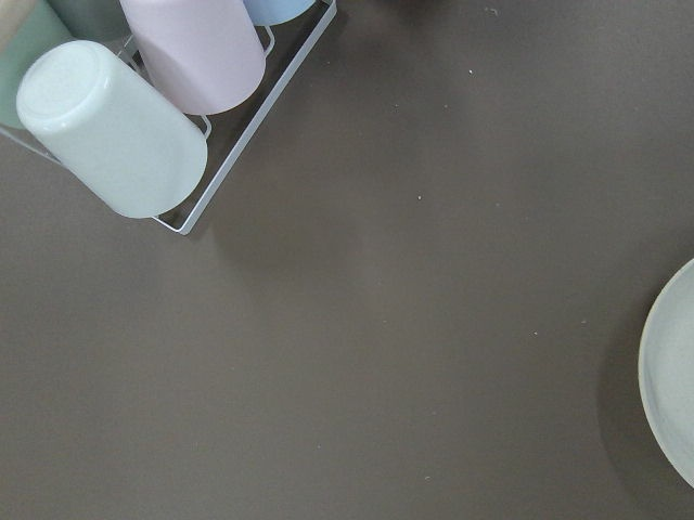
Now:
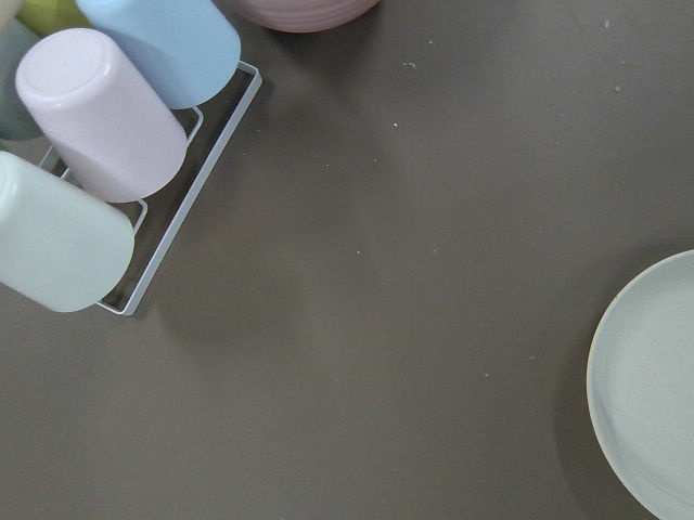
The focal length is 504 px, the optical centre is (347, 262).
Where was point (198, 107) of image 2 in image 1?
[272, 29]
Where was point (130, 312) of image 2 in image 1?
[186, 231]
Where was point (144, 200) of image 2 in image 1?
[208, 118]
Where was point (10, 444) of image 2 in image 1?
[57, 348]
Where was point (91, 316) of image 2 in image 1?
[147, 230]
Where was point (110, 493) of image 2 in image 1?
[151, 405]
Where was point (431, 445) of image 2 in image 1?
[471, 395]
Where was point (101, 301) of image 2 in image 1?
[158, 217]
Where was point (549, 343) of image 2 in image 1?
[602, 309]
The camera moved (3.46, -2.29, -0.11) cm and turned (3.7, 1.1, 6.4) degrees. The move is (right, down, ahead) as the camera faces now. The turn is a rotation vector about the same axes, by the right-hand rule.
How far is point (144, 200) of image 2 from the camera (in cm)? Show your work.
Same point in image 1: (208, 118)
Lens distortion: small
Without the rotation = (208, 118) rotated by (-3.7, -1.1, -6.4) degrees = (186, 168)
Disparity in x = 186 - 144 = 42 px
Pixels from centre = 186 - 347 = -161 px
Depth = (focal length · move right - pixels from centre · move ahead) / disparity = (504 · 3.46 - (-161) · (-0.11)) / 42 = (1743.84 - 17.71) / 42 = 1726.13 / 42 = 41.1 cm
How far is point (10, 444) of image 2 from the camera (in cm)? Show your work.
Same point in image 1: (57, 348)
Lens distortion: small
Without the rotation = (57, 348) rotated by (-3.7, -1.1, -6.4) degrees = (53, 416)
Disparity in x = 53 - 10 = 43 px
Pixels from centre = 53 - 347 = -294 px
Depth = (focal length · move right - pixels from centre · move ahead) / disparity = (504 · 3.46 - (-294) · (-0.11)) / 43 = (1743.84 - 32.34) / 43 = 1711.5 / 43 = 39.8 cm
